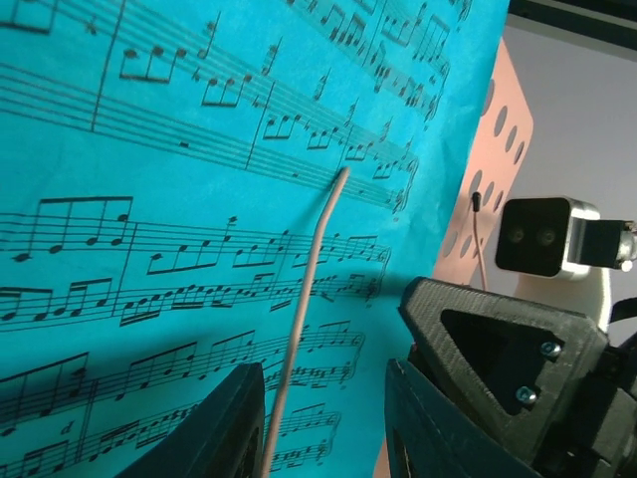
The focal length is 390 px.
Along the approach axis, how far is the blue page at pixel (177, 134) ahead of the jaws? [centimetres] 1.3
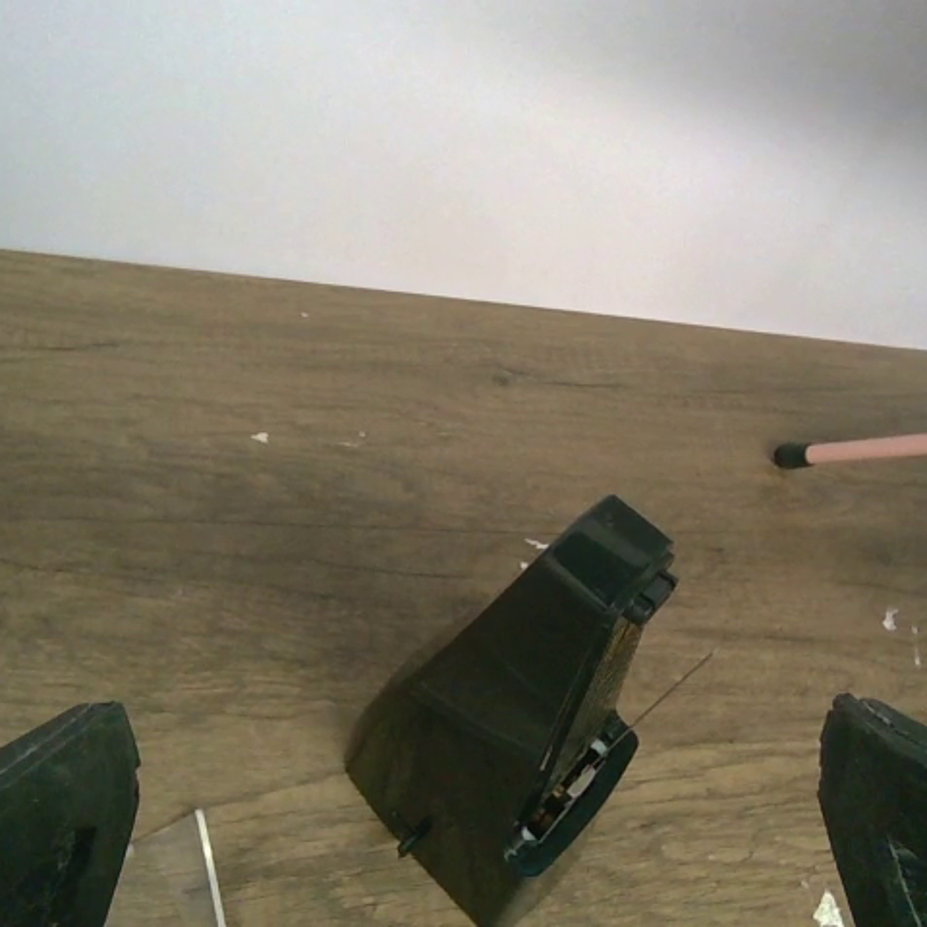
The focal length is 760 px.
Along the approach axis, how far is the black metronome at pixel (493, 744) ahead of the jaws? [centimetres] 12.4
